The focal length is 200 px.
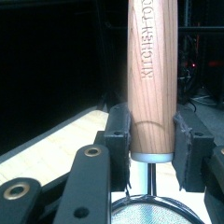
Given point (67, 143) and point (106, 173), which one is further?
point (67, 143)

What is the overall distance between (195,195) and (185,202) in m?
0.025

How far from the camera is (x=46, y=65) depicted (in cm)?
140.7

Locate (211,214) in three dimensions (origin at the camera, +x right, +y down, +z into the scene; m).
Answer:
(0.034, 0.035, 0.067)

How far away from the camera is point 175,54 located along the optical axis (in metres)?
0.094

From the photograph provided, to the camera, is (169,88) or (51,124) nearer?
(169,88)

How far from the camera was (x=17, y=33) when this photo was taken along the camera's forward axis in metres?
1.228

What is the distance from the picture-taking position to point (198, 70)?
198.7cm

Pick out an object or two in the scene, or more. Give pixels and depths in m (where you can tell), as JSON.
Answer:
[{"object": "handle", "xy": [153, 70], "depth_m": 0.090}, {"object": "mesh bowl", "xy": [151, 213]}]

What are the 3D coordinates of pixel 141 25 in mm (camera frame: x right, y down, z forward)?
(13, -39, 90)

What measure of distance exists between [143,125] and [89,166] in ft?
0.120

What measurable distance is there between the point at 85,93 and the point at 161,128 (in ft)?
5.356

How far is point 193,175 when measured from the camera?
0.076m

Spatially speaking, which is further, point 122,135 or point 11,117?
point 11,117

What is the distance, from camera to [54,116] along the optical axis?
1563 mm

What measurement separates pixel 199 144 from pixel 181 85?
6.269 ft

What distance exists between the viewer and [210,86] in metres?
1.879

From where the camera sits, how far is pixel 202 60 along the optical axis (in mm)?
1947
